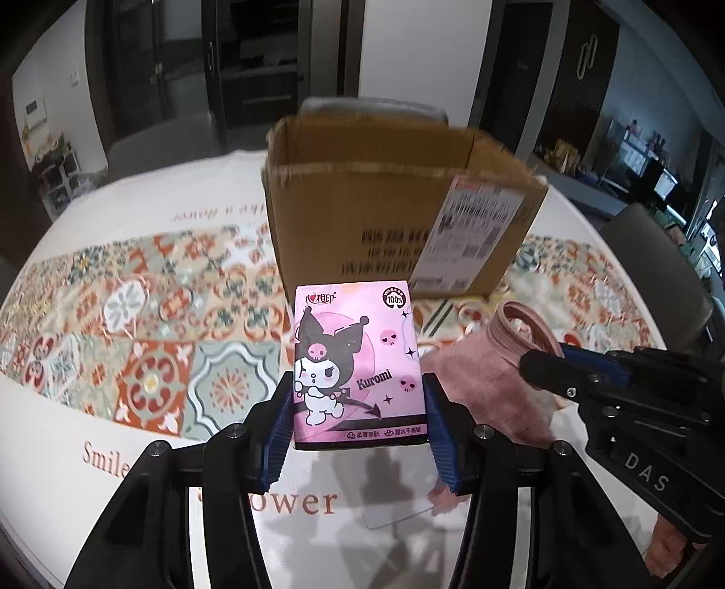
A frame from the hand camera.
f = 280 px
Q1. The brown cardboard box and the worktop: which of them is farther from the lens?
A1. The worktop

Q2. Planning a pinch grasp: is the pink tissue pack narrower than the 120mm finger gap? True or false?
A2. True

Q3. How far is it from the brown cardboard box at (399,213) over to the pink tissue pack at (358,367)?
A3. 134mm

